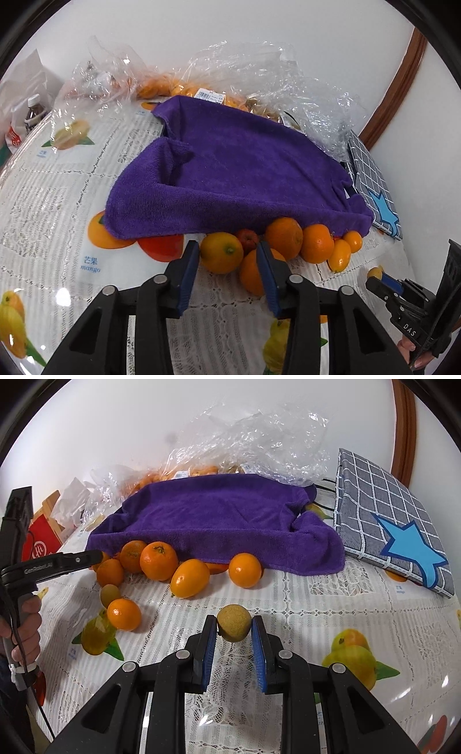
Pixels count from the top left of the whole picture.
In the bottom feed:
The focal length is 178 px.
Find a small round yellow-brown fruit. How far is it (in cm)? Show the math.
Pixel: (234, 623)
Edge pixels: (231, 604), (238, 642)
Size in the image = √((238 − 231)² + (642 − 604)²) = 39 px
True size ≈ 2.6 cm
Distance from the camera = focal length × true size ÷ size in the image = 178 × 2.6 ÷ 39 = 11.9 cm
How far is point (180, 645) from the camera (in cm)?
13.7
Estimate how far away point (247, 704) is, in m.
0.100
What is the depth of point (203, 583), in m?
0.164
